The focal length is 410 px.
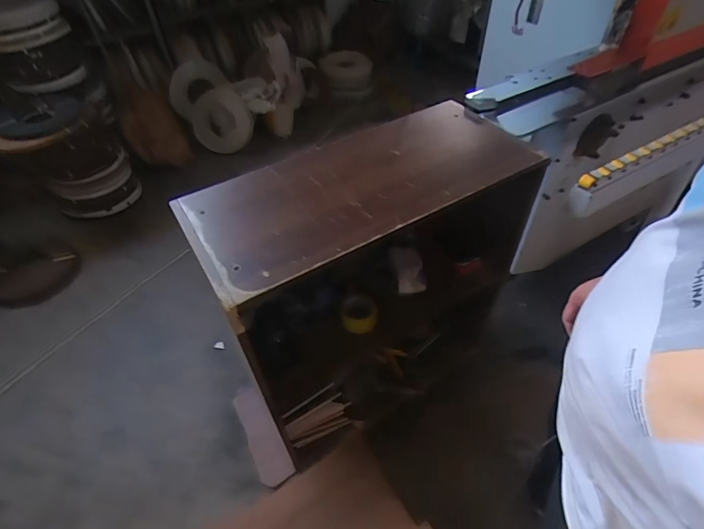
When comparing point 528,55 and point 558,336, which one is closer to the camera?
point 528,55

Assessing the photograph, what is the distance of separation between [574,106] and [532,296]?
0.925 meters

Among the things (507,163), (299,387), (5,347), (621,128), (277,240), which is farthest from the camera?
(5,347)

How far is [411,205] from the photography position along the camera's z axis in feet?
3.013

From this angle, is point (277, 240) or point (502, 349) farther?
point (502, 349)

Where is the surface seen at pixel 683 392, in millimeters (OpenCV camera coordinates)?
(172, 67, 216)

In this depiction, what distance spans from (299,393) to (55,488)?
0.870 metres

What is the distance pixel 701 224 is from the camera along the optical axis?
0.862ft

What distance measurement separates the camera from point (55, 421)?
161.7 centimetres

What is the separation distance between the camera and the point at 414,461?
4.561ft

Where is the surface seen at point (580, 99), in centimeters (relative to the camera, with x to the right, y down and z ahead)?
(72.2, -51.9, 130.9)

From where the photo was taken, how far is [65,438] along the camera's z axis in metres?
1.590

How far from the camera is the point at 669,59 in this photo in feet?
4.539

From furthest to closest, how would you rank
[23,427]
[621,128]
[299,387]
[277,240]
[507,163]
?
1. [23,427]
2. [621,128]
3. [299,387]
4. [507,163]
5. [277,240]

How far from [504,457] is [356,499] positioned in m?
0.775

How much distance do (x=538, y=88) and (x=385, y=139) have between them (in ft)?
1.943

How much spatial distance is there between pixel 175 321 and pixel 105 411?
470 millimetres

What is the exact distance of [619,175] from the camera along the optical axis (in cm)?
98.8

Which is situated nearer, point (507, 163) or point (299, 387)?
point (507, 163)

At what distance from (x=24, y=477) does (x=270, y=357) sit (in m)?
1.070

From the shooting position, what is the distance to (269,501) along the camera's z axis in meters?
0.847

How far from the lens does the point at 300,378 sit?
4.080 ft

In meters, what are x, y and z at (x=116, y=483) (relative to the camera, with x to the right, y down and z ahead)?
(-0.789, 0.734, 1.391)
